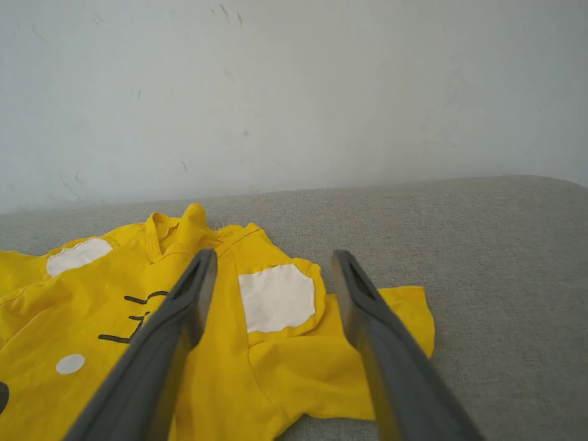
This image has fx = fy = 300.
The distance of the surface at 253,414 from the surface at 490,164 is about 19in.
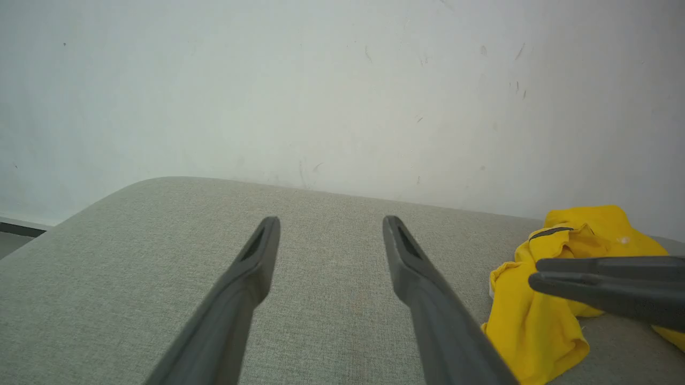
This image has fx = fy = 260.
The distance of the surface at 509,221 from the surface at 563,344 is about 11in.
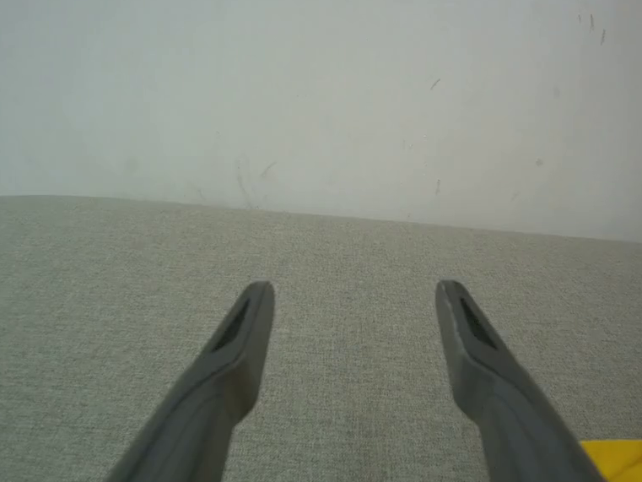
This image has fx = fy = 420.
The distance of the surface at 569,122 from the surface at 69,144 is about 25in.
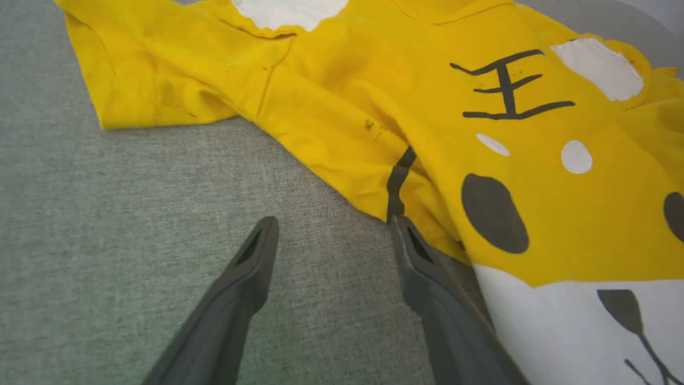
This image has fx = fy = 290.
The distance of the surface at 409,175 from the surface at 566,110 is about 5in.
